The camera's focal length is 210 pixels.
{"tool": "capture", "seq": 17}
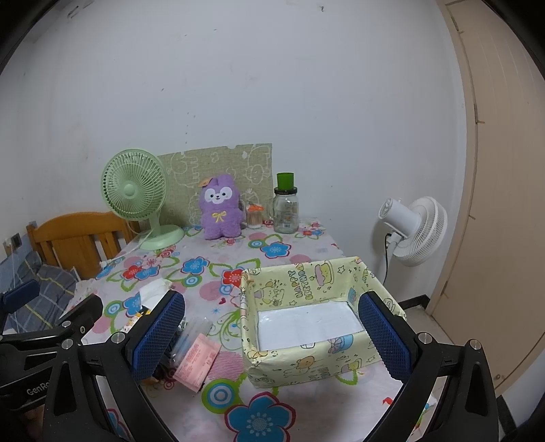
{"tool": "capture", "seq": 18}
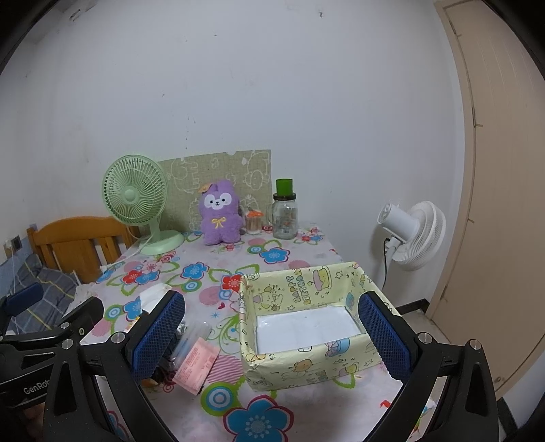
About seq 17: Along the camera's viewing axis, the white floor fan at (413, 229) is 64.6 centimeters out.
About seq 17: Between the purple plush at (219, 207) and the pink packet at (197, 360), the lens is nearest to the pink packet.
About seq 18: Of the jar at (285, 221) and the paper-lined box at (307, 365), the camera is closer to the paper-lined box.
